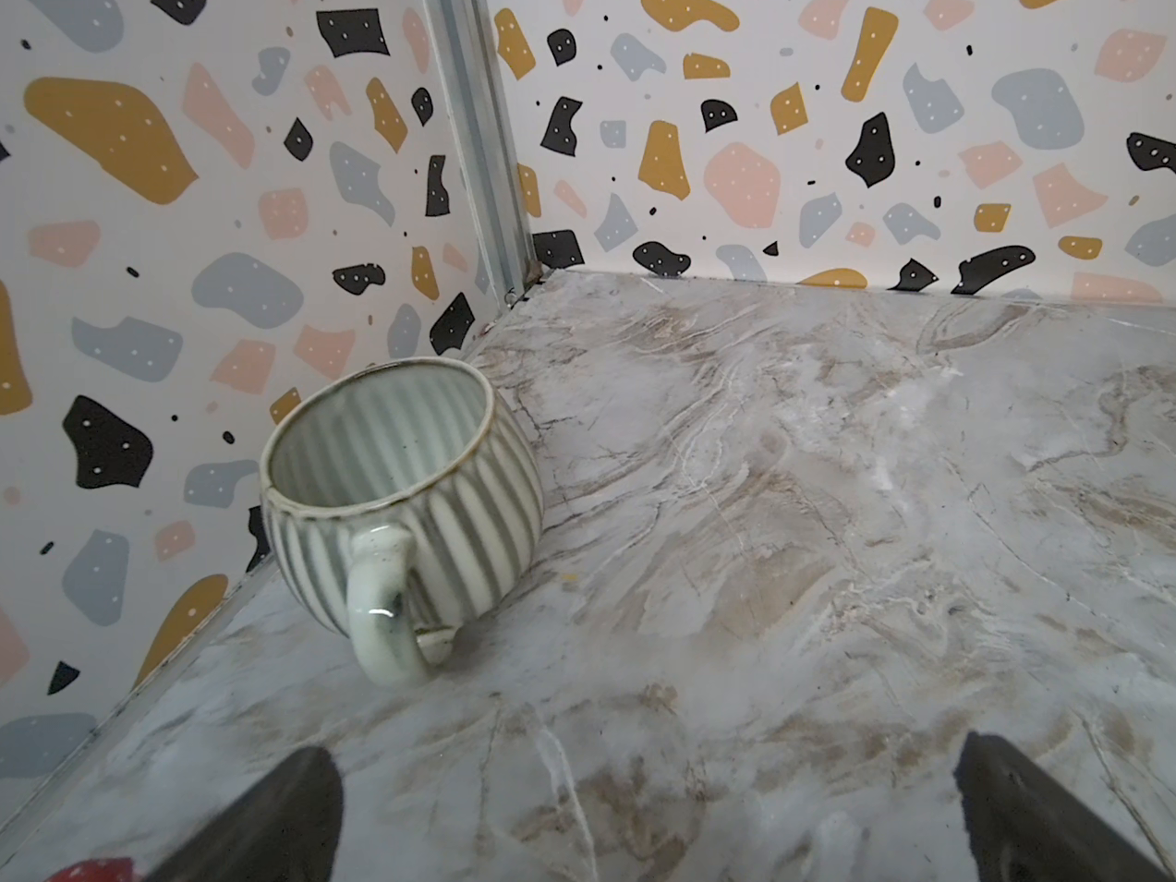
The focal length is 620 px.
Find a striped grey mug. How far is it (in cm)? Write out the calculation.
Pixel: (347, 478)
Opposite edges: (309, 397), (496, 603)
Span in the image = sqrt((496 - 309)^2 + (603 - 397)^2) = 278 px
Physical span ≈ 11.0 cm
Distance from the camera = focal length * physical span / span in the image = 620 * 11.0 / 278 = 24.5 cm
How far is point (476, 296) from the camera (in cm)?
52.7
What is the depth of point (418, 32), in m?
0.430
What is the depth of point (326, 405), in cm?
25.4
